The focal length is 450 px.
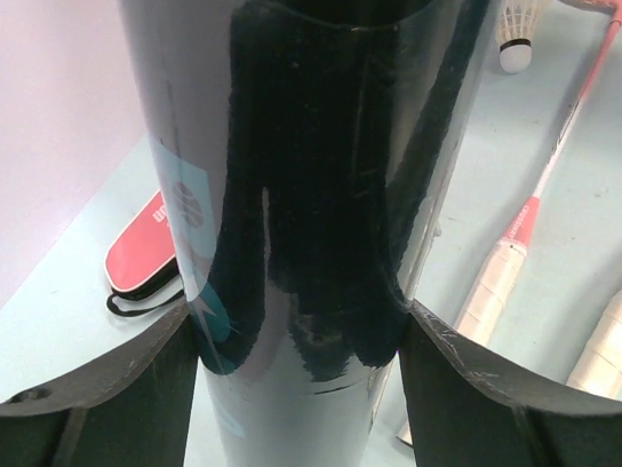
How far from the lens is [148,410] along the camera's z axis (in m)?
0.09

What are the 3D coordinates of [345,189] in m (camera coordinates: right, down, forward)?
(0.006, -0.008, 0.079)

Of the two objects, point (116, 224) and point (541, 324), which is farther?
point (116, 224)

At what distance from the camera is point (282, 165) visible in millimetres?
75

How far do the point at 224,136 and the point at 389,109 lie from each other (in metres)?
0.03

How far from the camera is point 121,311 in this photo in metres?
0.48

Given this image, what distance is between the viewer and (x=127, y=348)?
0.10 m

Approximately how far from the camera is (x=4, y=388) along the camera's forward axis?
0.54 metres

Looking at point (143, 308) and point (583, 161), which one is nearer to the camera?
point (583, 161)

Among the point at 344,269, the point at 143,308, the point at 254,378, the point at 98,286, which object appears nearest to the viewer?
the point at 344,269

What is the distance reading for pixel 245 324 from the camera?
104mm

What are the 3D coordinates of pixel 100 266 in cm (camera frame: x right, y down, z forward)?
(-26.8, 4.1, 56.1)

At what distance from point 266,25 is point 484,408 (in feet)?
0.23

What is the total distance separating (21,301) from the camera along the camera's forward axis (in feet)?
1.98

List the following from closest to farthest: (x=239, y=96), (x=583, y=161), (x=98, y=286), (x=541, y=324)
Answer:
(x=239, y=96) → (x=541, y=324) → (x=583, y=161) → (x=98, y=286)

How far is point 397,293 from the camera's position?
10.8 centimetres

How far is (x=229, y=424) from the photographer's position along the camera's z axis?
141 mm

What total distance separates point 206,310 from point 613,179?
1.137ft

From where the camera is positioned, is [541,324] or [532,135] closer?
[541,324]

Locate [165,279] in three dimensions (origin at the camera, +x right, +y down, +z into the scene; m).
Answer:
(-0.160, 0.051, 0.487)

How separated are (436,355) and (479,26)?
0.224ft
